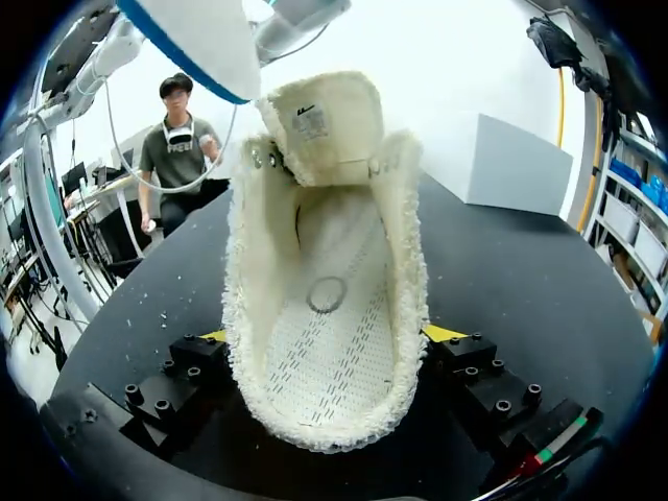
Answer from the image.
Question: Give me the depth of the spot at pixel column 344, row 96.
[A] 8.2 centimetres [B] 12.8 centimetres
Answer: [B]

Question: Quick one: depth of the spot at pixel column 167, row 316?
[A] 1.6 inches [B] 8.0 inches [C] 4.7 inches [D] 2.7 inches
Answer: [C]

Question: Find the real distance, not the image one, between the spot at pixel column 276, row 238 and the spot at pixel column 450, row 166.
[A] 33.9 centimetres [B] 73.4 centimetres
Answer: [A]

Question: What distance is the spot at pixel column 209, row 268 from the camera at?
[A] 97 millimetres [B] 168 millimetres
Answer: [B]

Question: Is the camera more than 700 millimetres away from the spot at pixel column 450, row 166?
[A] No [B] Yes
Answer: [A]

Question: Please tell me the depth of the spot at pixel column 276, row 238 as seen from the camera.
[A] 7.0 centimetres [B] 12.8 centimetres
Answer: [B]

